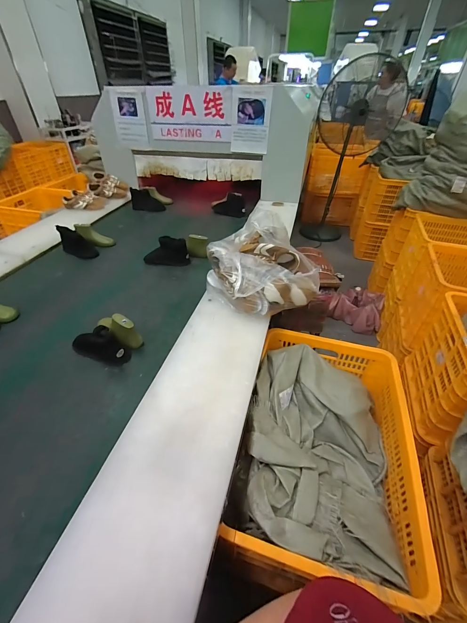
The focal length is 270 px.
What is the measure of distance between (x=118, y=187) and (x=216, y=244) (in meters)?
1.370

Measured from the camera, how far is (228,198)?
1681mm

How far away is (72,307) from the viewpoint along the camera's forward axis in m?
1.011

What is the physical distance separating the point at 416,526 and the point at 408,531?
0.155 ft

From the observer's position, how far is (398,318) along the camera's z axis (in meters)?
1.526

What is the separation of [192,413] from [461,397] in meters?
0.803

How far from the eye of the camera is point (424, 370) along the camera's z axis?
42.49 inches

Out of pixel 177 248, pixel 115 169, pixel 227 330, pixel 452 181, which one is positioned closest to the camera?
pixel 227 330

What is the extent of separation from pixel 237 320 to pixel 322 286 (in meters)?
0.628

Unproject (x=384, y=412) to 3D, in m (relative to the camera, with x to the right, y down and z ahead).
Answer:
(0.479, 0.319, 0.859)

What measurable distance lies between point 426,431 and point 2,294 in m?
1.638

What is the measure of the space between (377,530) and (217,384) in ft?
1.557

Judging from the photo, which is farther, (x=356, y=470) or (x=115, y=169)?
(x=115, y=169)

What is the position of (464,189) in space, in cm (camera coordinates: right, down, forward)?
(126.1, -66.4, 147.7)

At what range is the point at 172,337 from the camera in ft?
2.824

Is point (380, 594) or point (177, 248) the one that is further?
point (177, 248)

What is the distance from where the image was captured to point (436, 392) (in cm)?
95.7

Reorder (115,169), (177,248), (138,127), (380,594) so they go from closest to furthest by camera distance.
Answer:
(380,594), (177,248), (138,127), (115,169)

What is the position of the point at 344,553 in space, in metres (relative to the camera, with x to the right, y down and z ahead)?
(0.220, 0.480, 0.537)

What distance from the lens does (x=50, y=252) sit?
4.271ft

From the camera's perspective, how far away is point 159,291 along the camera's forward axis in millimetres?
1071

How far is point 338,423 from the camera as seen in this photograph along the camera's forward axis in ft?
2.645

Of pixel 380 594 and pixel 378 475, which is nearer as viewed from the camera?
pixel 380 594
